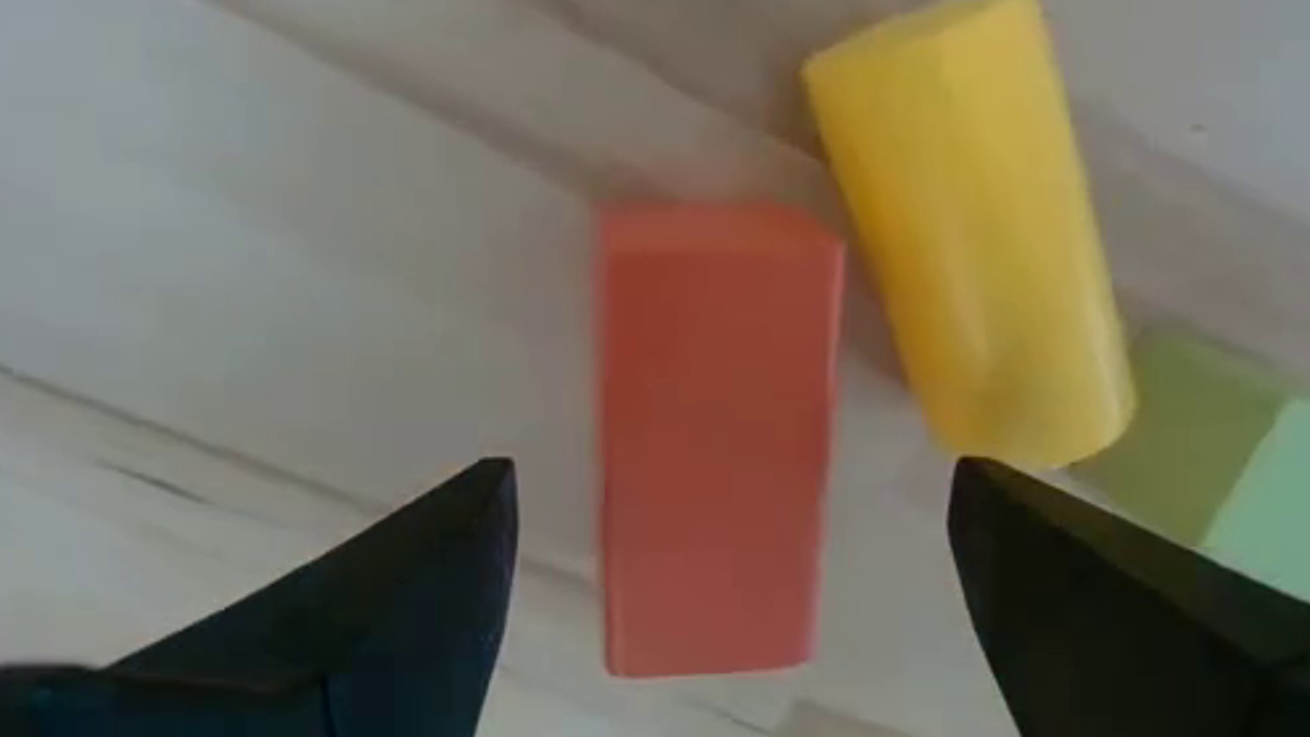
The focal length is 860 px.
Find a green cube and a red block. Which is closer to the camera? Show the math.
Green cube: at (1276, 479), depth: about 12.2 cm
Red block: at (719, 270), depth: about 10.0 cm
Compare the depths: 10.0 < 12.2
Answer: red block
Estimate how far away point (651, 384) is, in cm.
10.4
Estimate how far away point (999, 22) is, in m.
0.099
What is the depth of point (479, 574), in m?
0.089
